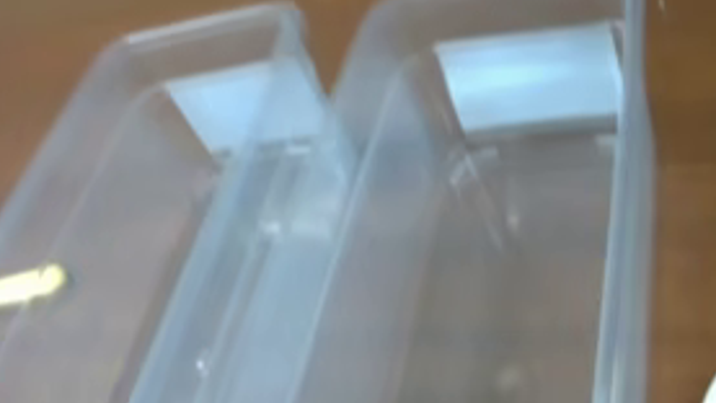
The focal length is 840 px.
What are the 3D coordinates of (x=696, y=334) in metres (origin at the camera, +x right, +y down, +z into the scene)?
(0.140, 0.055, 0.332)

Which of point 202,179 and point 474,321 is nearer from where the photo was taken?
point 474,321

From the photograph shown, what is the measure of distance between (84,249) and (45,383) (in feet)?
0.269

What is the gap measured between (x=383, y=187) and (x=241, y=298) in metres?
0.098

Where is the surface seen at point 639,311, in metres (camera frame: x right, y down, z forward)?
(0.121, 0.047, 0.348)

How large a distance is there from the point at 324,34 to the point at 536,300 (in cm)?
29.9

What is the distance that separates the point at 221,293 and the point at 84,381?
86 mm

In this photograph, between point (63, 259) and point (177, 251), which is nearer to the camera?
point (63, 259)

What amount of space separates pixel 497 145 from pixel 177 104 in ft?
0.633

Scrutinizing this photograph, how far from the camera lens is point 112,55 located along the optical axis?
489 mm

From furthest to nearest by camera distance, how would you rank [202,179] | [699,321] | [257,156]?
[202,179] > [257,156] > [699,321]

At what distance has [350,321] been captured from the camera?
1.366 feet

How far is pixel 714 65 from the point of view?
0.427 metres

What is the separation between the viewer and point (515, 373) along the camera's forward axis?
357 mm

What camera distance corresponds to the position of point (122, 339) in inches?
18.83

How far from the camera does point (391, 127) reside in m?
0.469

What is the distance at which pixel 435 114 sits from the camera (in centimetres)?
45.9

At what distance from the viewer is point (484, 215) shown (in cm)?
42.5

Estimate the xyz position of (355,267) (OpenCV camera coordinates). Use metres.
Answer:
(0.000, 0.034, 0.440)

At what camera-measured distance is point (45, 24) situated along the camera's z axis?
2.631ft

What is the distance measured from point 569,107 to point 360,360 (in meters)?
0.167

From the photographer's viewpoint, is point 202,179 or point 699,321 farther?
point 202,179

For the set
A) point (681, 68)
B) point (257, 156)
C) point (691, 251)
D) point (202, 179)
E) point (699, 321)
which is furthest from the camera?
point (202, 179)
